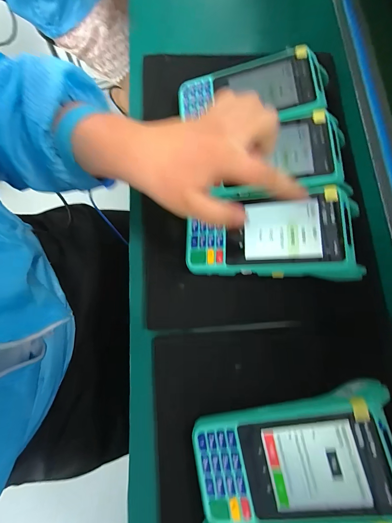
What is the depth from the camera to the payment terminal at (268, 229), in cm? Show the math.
Edges: (186, 233), (352, 233)
True size across the view ≈ 15.5 cm
Apparent size = 352 - 186 = 166 px
Focal length ≈ 260 px
Distance from the camera = focal length * true size / apparent size = 260 * 15.5 / 166 = 24.3 cm
